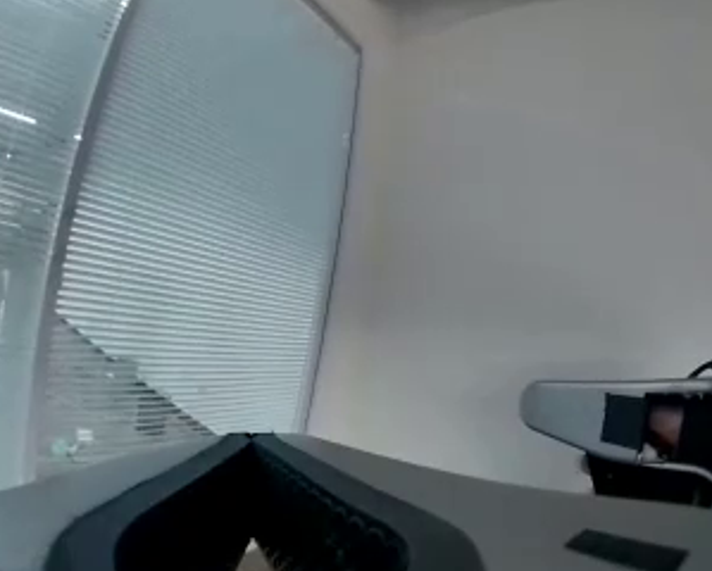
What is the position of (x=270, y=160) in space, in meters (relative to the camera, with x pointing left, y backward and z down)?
(0.289, -1.210, -0.448)

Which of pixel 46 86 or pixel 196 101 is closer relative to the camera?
pixel 46 86

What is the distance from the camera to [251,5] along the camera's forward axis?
1.061 meters

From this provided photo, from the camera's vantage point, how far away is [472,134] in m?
1.696

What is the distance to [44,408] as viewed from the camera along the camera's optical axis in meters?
0.641

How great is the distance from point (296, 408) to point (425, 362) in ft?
1.970

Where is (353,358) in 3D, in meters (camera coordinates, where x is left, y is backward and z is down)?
(0.005, -1.783, 0.354)

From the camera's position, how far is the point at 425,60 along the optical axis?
72.54 inches

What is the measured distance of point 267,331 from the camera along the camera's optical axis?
4.201ft

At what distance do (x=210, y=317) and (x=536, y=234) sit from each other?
1.338m

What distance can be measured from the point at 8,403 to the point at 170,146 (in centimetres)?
81.9

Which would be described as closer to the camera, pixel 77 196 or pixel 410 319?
pixel 77 196

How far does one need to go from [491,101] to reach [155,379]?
1864 mm

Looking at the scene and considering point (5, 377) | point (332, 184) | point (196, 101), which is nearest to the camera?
point (5, 377)

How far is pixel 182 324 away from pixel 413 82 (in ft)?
5.706

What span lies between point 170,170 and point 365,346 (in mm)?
1224

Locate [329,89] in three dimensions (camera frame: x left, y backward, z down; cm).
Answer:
(7.8, -146.7, -85.9)

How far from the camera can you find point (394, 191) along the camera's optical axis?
6.000 feet

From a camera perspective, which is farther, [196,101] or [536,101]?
[536,101]

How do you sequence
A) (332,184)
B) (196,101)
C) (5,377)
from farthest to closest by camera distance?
1. (332,184)
2. (196,101)
3. (5,377)

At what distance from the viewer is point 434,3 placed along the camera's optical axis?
1844mm

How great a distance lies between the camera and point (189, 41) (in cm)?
87.8

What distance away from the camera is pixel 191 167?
0.947 metres
